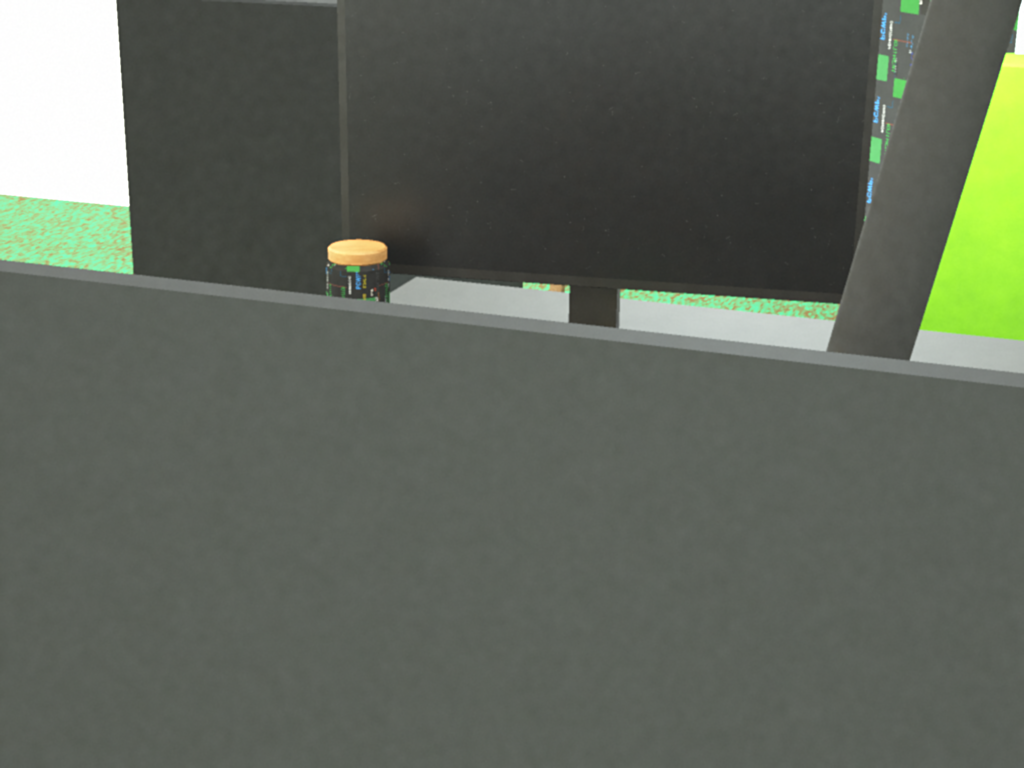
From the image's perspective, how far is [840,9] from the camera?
65.57 inches

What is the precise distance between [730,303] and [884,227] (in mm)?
4218

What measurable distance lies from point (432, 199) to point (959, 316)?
37.37 inches

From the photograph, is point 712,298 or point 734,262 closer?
point 734,262

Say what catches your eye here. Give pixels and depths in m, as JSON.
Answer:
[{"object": "monitor", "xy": [611, 143], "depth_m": 1.760}]

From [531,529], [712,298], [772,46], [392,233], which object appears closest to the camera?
[531,529]

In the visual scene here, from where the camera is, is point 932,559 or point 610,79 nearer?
point 932,559

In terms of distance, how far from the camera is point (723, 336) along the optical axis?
1950 mm

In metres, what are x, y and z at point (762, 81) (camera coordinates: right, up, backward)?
(0.265, 0.320, -1.705)

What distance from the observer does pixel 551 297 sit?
2.107 m

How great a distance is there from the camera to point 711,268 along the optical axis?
177.9 cm

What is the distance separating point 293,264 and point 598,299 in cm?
73.2

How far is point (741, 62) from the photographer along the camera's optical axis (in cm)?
170.3

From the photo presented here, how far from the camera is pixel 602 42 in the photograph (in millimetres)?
1728

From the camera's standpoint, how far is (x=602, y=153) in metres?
1.765

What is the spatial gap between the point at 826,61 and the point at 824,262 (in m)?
0.215

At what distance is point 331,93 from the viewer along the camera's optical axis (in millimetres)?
2314

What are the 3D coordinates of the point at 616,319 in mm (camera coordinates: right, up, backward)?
(119, 73, -1832)
